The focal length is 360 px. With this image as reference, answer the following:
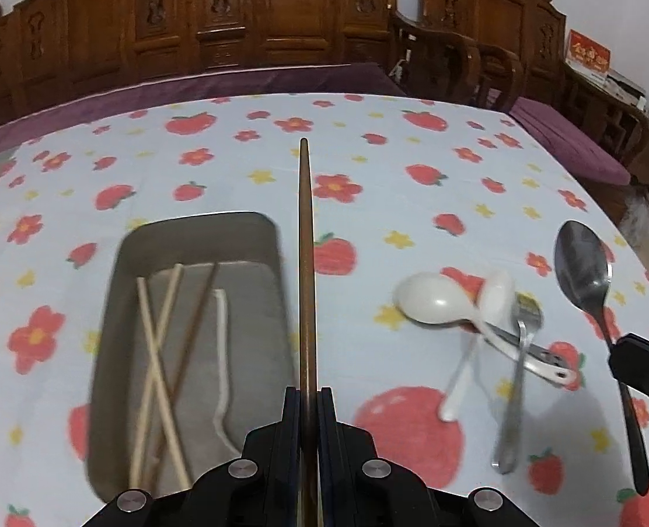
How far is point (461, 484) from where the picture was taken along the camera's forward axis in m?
0.190

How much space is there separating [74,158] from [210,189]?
0.272 m

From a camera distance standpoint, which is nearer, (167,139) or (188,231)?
(188,231)

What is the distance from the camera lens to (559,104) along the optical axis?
1216 mm

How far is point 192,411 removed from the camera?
21.1cm

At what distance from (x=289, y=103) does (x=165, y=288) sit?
1.353 ft

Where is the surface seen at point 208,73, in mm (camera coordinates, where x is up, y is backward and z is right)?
(643, -1028, -371)

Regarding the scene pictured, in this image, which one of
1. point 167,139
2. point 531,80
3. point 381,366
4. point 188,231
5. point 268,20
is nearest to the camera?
point 381,366

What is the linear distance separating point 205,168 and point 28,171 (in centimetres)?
33.4

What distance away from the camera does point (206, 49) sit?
3.309 feet

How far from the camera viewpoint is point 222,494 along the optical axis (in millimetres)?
62

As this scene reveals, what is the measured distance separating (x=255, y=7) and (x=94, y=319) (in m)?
1.156

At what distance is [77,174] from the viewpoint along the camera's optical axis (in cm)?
40.6

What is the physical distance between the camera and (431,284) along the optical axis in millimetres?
278

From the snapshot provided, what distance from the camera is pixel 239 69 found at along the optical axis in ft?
3.514

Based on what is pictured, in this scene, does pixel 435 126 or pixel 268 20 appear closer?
pixel 435 126

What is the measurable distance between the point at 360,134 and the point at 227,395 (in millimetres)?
404

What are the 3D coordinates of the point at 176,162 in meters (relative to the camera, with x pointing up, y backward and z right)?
(0.133, -0.418, -0.185)

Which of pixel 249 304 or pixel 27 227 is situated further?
pixel 27 227

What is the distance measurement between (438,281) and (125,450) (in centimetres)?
26.2

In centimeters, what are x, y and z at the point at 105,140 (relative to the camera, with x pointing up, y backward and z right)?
(20.8, -47.1, -34.1)

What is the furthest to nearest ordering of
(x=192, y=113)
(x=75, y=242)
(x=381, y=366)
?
1. (x=192, y=113)
2. (x=75, y=242)
3. (x=381, y=366)

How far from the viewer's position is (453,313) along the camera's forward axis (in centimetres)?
26.6
